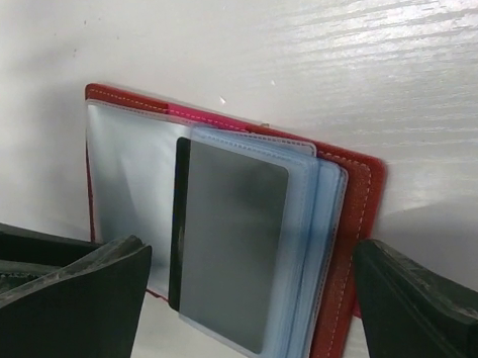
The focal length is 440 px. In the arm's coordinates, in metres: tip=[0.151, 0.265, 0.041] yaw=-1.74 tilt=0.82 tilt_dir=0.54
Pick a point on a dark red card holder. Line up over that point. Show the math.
Dark red card holder: at (365, 167)
Where the gripper would land: (286, 228)
Offset right in the picture ≈ 0.027 m
Offset up in the picture ≈ 0.027 m
Picture right, in the arm's axes = (cos(yaw), sin(yaw)) = (cos(-1.74), sin(-1.74)) = (-0.168, -0.986)
Picture up, in the arm's axes = (-sin(yaw), cos(yaw)) = (0.986, -0.168)
Move = offset right · picture right + offset up · picture up = 0.027 · (-0.168, -0.986) + 0.027 · (0.986, -0.168) = (0.022, -0.031) m
New position = tip + move = (0.151, 0.265) + (0.022, -0.031) = (0.173, 0.234) m
Distance to move = √(0.022² + (-0.031)²) = 0.038 m
Lined up already (within 0.02 m)? 0.038 ≥ 0.02, so no
